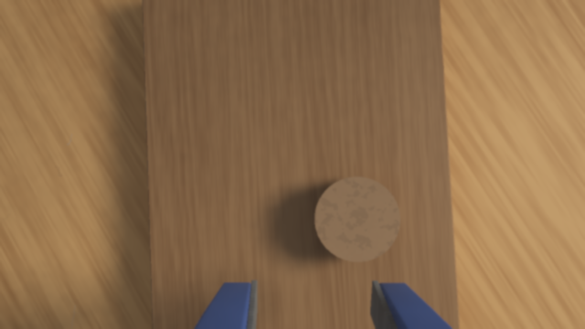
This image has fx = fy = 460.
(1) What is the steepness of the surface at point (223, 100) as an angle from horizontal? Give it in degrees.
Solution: approximately 0 deg
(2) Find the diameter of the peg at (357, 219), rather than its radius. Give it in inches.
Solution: approximately 1.0 inches
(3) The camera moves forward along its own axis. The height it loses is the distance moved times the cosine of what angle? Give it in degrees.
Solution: approximately 6 deg
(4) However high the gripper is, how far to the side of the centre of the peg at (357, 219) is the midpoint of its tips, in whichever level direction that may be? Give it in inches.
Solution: approximately 0.8 inches
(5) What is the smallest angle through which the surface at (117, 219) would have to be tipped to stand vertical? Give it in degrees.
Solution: approximately 90 deg
